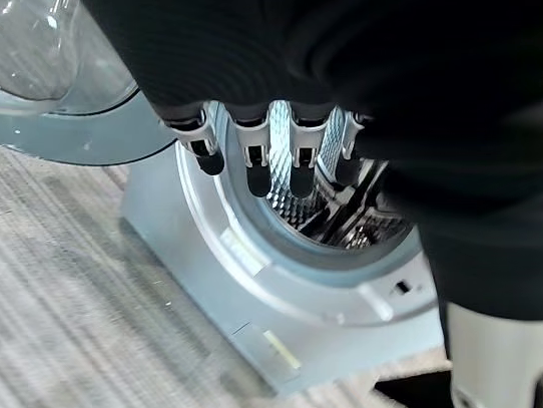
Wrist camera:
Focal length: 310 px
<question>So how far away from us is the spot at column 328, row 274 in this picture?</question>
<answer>I'd estimate 43.2 cm.</answer>
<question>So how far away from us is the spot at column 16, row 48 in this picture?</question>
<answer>I'd estimate 33.6 cm.</answer>
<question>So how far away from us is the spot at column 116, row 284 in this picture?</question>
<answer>I'd estimate 55.1 cm.</answer>
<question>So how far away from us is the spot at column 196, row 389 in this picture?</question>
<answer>I'd estimate 52.3 cm.</answer>
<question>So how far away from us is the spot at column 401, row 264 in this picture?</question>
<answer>I'd estimate 36.8 cm.</answer>
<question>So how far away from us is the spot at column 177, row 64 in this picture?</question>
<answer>I'd estimate 8.3 cm.</answer>
